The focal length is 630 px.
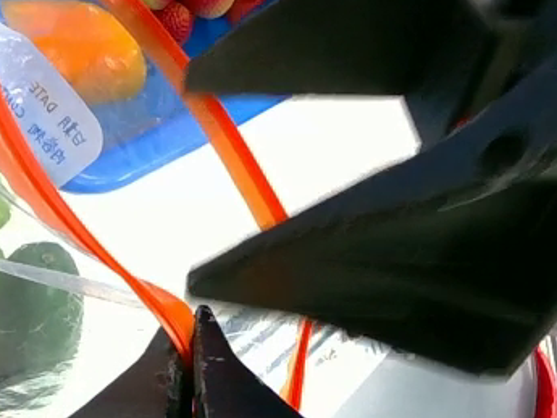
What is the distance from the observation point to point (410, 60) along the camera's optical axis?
0.769ft

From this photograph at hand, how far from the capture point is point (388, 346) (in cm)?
16.3

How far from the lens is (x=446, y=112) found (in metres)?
0.214

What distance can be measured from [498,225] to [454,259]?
0.043 ft

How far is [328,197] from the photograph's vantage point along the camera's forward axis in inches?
5.71

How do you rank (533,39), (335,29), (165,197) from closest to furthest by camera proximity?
(533,39), (335,29), (165,197)

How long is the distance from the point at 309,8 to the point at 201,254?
0.273 m

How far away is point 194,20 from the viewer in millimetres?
416

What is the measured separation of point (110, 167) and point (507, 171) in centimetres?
18.6

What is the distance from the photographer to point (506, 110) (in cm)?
12.9

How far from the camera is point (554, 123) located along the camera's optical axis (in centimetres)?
12.0

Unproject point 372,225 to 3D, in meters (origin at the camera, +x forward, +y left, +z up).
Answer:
(0.142, -0.020, -0.004)

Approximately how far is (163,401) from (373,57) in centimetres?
17.2

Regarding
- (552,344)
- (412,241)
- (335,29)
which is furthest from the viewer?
(552,344)

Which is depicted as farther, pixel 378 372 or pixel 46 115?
pixel 378 372

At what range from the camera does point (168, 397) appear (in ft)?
0.295

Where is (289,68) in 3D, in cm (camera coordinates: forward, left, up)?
(22.8, -0.3, 4.9)

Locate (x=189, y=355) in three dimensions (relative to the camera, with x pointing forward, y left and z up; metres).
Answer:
(0.113, 0.016, -0.027)

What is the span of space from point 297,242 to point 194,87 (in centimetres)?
10.0

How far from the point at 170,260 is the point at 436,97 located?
0.866ft

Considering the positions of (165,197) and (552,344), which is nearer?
(165,197)

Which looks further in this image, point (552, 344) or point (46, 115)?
point (552, 344)

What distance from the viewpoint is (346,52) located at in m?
0.228
